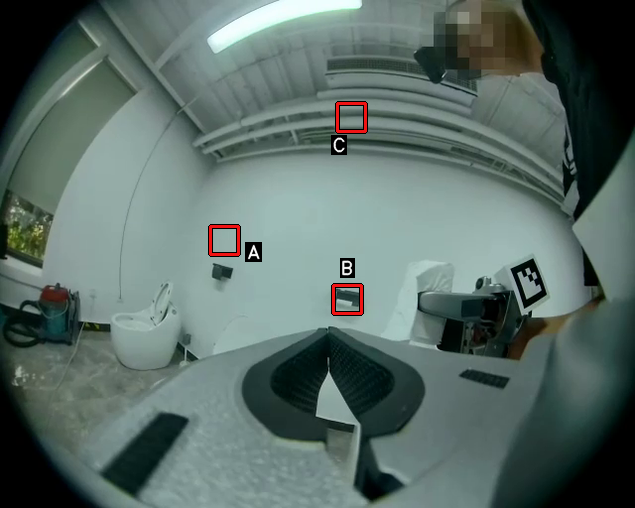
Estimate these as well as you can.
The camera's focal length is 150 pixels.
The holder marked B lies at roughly 39.6 inches from the camera.
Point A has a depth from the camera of 54.9 inches.
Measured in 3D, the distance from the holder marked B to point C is 60.5 inches.
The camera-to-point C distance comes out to 41.4 inches.
